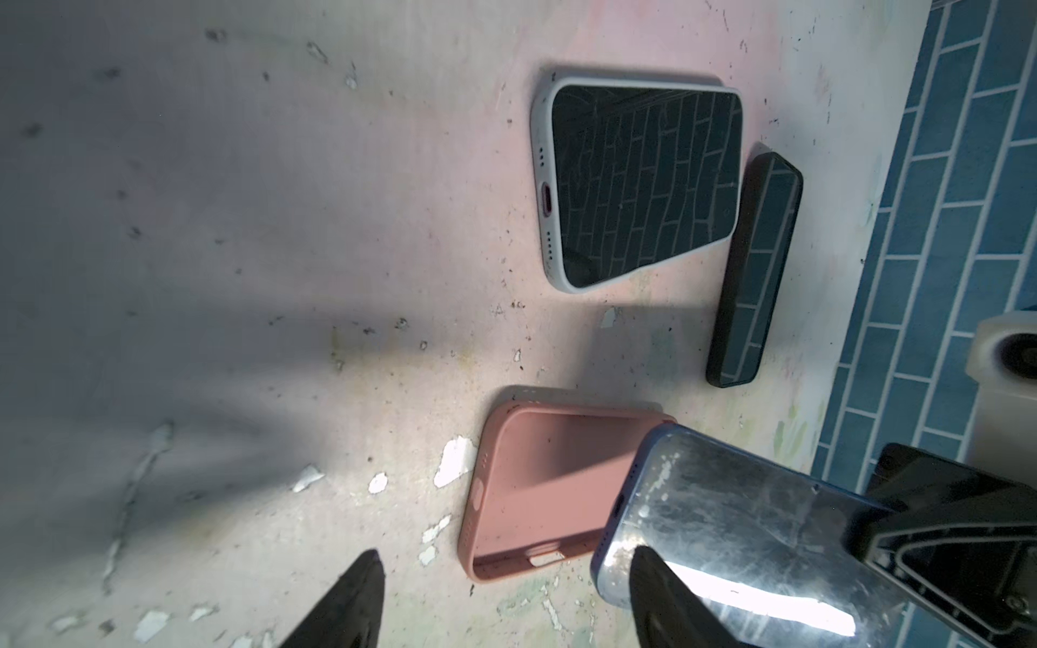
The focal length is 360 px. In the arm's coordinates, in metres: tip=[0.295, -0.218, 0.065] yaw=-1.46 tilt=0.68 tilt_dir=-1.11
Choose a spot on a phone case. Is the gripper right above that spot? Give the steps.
Phone case: pixel (556, 453)
Spot straight below the gripper: (413, 471)
Gap right in the picture ≈ 0.075 m
Gap up in the picture ≈ -0.016 m (measured in the arm's xy plane; from this camera angle, the point appears above the landing spot)
Picture right, in the arm's axes = (cos(yaw), sin(yaw)) = (cos(-1.46), sin(-1.46)) = (0.111, -0.994)
Picture up, in the arm's axes = (-sin(yaw), cos(yaw)) = (0.994, 0.111)
Move = gap right × picture right + gap up × picture up = 0.075 × (0.111, -0.994) + (-0.016) × (0.994, 0.111) = (-0.008, -0.076) m
Goal = tip + move = (0.295, -0.218) + (-0.008, -0.076) = (0.287, -0.294) m
Distance to move = √((-0.008)² + (-0.076)²) = 0.076 m
Lined up (within 0.02 m)? 0.076 ≥ 0.02, so no
